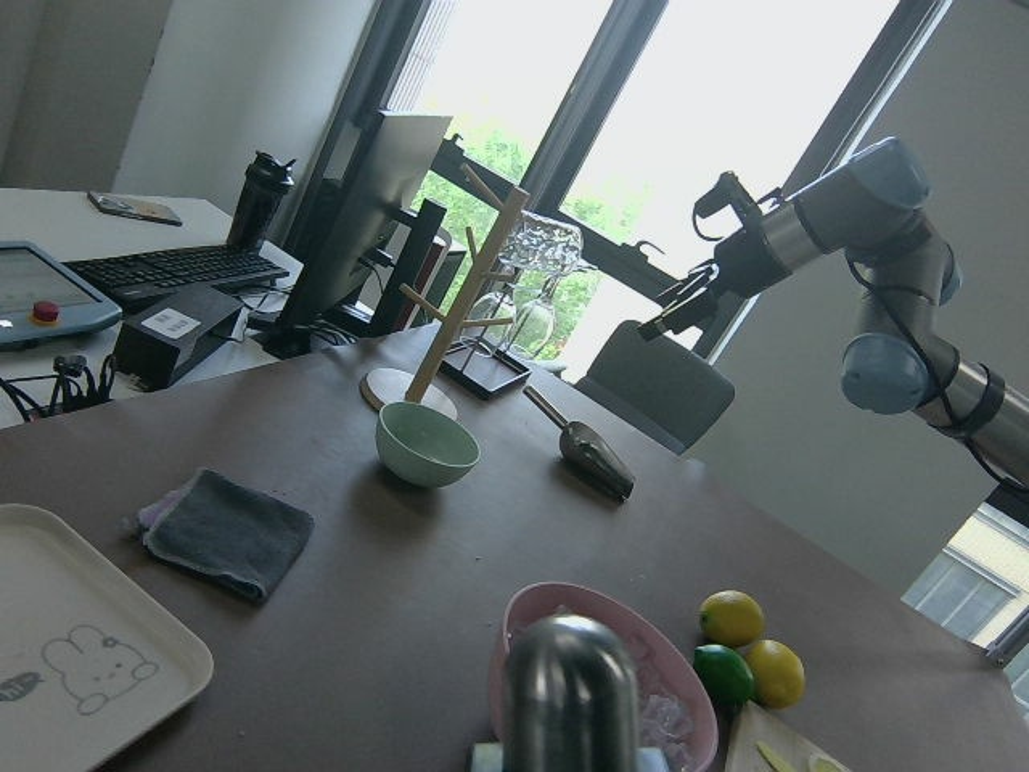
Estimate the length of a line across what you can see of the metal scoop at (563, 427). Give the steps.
Real size ~ 23.4 cm
Edge pixels: (524, 389), (629, 493)
Apparent size = sqrt((629 - 524)**2 + (493 - 389)**2) = 148 px
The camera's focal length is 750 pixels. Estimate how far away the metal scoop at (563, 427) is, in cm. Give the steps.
Distance from the camera = focal length * real size / apparent size = 750 * 23.4 / 148 = 118.6 cm
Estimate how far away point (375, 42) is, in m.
2.906
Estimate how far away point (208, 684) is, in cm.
53.0
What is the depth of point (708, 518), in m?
1.251
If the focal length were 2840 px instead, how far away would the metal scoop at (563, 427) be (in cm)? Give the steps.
Distance from the camera = focal length * real size / apparent size = 2840 * 23.4 / 148 = 449.0 cm
